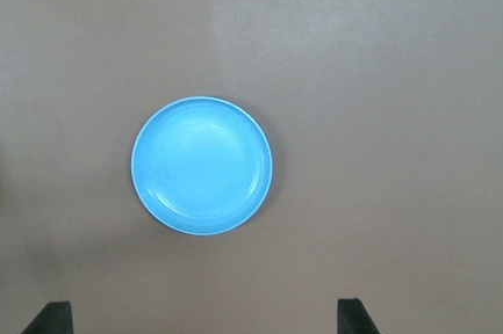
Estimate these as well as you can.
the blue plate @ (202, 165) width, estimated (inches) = 7.7
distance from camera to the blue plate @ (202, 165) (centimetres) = 63.7
